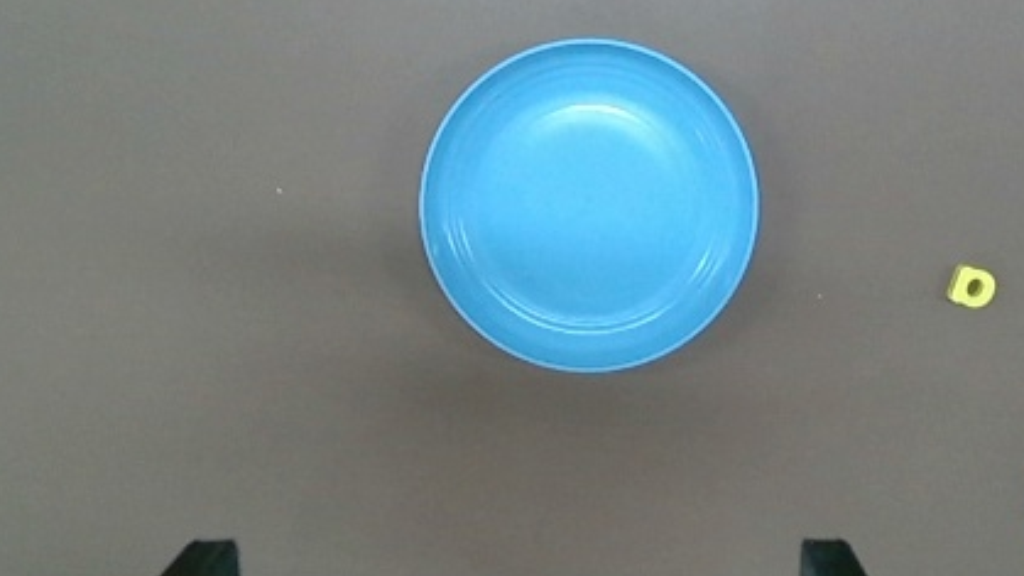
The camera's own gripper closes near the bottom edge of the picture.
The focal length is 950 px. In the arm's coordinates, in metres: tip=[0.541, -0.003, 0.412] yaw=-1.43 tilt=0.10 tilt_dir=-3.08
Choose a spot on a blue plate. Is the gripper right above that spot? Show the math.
Blue plate: at (589, 204)
Spot straight below the gripper: (571, 177)
Error right in the picture ≈ 0.010 m
Error up in the picture ≈ -0.017 m
Picture right, in the arm's axes = (cos(yaw), sin(yaw)) = (cos(-1.43), sin(-1.43)) = (0.140, -0.990)
Picture up, in the arm's axes = (-sin(yaw), cos(yaw)) = (0.990, 0.140)
Move = error right × picture right + error up × picture up = 0.010 × (0.140, -0.990) + (-0.017) × (0.990, 0.140) = (-0.015, -0.012) m
Goal = tip + move = (0.541, -0.003) + (-0.015, -0.012) = (0.526, -0.015) m
Length of the move = √((-0.015)² + (-0.012)²) = 0.019 m
Lined up (within 0.02 m)? 0.019 < 0.02, so yes
